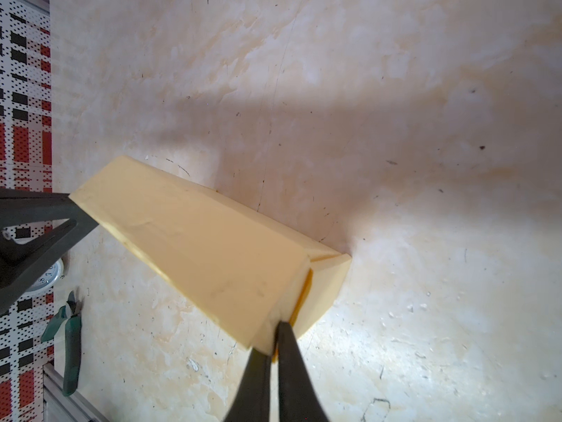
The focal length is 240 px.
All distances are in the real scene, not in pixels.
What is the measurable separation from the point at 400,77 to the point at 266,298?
0.545 feet

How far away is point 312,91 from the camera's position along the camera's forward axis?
0.196m

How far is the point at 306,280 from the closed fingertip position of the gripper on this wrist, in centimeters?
2.7

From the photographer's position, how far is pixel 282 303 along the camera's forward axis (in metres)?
0.089

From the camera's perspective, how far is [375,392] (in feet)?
0.598

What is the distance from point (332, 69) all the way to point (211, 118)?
13.2 cm

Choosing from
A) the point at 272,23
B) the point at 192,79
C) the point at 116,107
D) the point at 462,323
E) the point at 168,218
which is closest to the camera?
the point at 168,218

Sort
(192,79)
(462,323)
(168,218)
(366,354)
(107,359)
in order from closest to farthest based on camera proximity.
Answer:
(168,218) → (462,323) → (366,354) → (192,79) → (107,359)

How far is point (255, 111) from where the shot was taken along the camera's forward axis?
223 millimetres

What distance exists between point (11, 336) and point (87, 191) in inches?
23.05

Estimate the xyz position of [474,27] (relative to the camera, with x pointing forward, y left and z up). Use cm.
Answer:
(14.6, -11.8, 10.5)

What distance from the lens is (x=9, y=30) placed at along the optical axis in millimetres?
443

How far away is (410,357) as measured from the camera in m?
0.170

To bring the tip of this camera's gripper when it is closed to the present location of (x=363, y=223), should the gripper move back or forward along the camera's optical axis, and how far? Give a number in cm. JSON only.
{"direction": "forward", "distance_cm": 8.6}

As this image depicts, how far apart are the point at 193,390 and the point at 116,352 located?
173 millimetres

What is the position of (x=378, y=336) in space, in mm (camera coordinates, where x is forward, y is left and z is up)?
(179, -72, -86)

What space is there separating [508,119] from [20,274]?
0.988ft

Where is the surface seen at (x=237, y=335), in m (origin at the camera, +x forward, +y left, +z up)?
(0.080, 0.015, -0.039)

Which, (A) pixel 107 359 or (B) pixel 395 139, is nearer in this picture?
(B) pixel 395 139

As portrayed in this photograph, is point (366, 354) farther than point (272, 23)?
No

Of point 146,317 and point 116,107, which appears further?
point 116,107

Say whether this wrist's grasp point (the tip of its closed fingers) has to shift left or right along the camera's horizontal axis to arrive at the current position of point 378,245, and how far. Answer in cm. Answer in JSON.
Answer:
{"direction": "right", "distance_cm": 7.6}

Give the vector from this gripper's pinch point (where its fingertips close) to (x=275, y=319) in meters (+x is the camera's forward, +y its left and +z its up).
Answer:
(-0.008, -0.003, 0.011)

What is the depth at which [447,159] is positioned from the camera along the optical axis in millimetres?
155

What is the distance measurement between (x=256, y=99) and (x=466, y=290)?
21.3 cm

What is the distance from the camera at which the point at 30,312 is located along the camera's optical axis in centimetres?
48.4

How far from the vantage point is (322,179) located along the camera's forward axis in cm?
19.5
